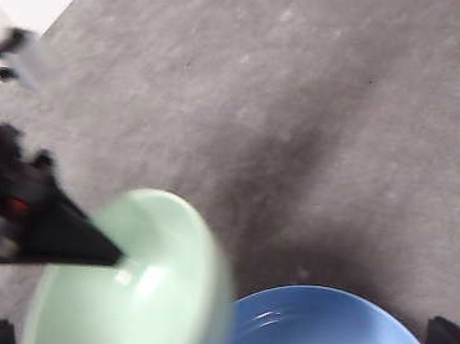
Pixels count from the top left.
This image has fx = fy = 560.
Prompt: Give me the fingertip distance to the green bowl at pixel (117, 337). Report lengths in inches.
Response: 9.9

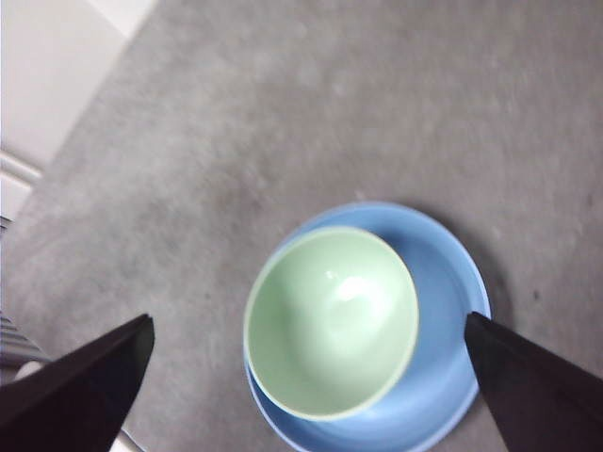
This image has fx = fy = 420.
Prompt: Give me the fingertip distance to the green bowl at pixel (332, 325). Report lengths in inches.
Response: 9.6

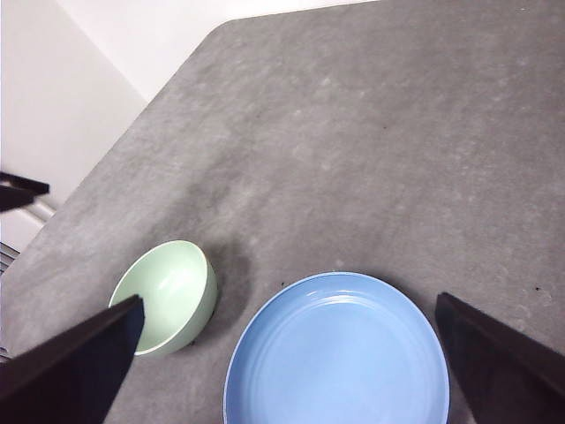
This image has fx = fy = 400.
Prompt: Give me the fingertip distance to the green bowl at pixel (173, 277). Report lengths in inches.
Response: 16.2

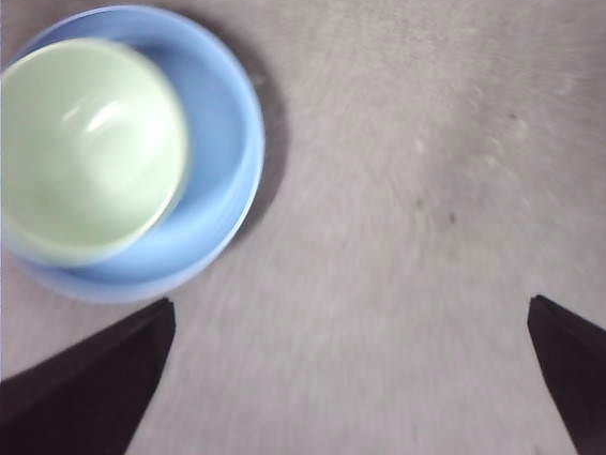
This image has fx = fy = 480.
Prompt: Give me the fingertip distance to the green bowl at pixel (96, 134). Report lengths in inches.
Response: 11.6

